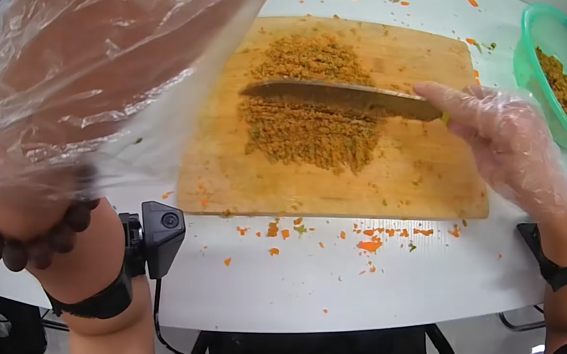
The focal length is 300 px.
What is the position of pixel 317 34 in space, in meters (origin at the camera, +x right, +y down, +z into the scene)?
(0.033, -0.157, 0.299)

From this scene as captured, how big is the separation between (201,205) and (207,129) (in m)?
0.07

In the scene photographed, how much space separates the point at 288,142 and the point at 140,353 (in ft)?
0.73

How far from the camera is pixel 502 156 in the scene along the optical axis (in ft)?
0.60

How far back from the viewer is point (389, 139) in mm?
274

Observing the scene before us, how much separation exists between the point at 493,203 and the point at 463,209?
61 millimetres

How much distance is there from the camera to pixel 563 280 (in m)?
0.18

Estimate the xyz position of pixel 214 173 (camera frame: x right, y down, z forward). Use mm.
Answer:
(-64, -4, 275)

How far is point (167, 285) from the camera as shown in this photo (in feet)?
0.90

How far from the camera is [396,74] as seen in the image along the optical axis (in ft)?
0.94

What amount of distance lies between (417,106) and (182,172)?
224 mm

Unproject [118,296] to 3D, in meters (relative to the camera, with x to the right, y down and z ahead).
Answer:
(-0.109, 0.071, 0.161)

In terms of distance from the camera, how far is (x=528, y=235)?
251 mm

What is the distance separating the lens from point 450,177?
26.6cm

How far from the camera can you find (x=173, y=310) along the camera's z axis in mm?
271

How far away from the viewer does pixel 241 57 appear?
298mm

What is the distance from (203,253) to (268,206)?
0.265 feet
